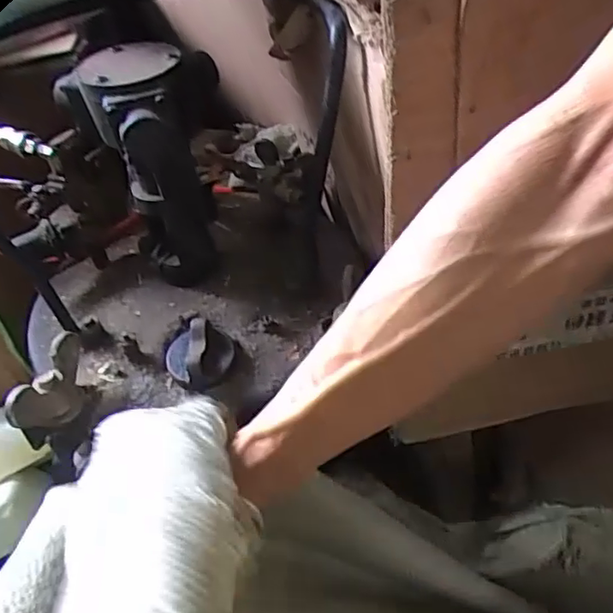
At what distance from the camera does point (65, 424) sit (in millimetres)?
501

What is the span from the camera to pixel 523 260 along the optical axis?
10.55 inches

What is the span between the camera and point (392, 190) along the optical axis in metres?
0.408

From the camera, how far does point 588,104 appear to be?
0.784 ft

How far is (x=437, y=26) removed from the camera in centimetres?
34.1

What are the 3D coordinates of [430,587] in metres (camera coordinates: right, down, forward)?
(0.113, 0.256, 0.559)

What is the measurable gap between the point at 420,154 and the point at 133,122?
0.201m

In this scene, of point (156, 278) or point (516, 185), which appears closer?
point (516, 185)

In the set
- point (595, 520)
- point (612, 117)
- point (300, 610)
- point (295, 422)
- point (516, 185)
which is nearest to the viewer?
point (612, 117)

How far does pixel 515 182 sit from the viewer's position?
0.260 metres

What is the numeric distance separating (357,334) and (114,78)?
0.285 meters

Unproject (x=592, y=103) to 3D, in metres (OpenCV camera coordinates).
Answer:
(0.111, -0.079, 0.237)

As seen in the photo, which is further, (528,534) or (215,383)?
(528,534)

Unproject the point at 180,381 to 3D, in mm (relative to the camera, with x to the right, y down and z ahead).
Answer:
(-107, 63, 518)

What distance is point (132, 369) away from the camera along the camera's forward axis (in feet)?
1.777

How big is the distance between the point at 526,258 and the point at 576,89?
0.231 ft

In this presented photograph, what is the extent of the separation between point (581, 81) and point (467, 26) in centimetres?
12.3

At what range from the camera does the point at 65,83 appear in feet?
1.546

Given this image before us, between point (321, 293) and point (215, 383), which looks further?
point (321, 293)

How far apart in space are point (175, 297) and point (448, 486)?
46.2 cm

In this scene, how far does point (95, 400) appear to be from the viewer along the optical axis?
0.521m

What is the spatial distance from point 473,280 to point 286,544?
1.131 ft

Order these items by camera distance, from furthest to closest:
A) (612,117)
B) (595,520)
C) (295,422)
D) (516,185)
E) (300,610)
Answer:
(595,520)
(300,610)
(295,422)
(516,185)
(612,117)
